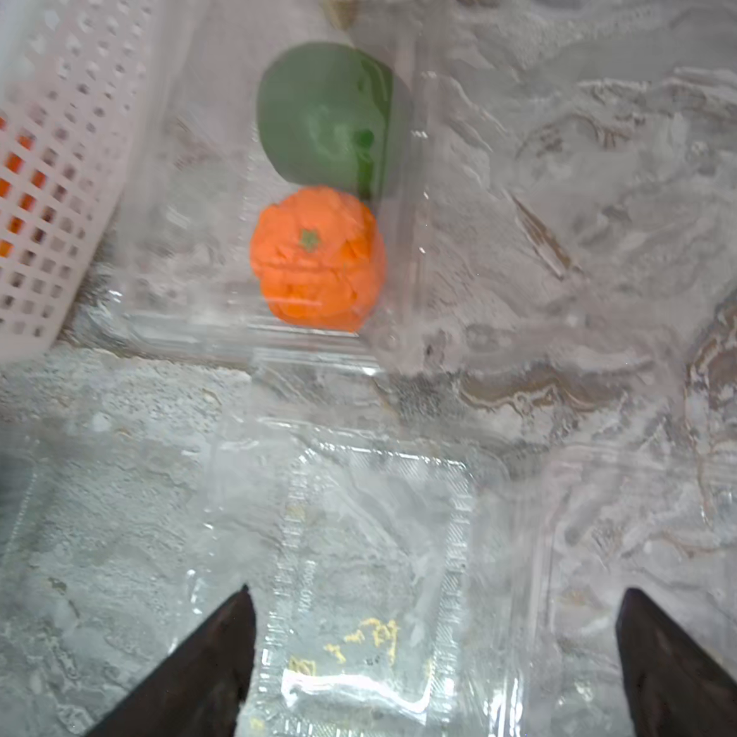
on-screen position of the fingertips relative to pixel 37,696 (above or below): Above
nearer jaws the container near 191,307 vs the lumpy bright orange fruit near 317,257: The lumpy bright orange fruit
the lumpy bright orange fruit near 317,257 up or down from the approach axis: Up
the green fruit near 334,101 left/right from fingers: 0.043 m to the left
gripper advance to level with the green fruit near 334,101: 0.154 m
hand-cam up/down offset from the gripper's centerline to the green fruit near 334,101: 0.103 m up
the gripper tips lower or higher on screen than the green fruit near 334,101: Lower
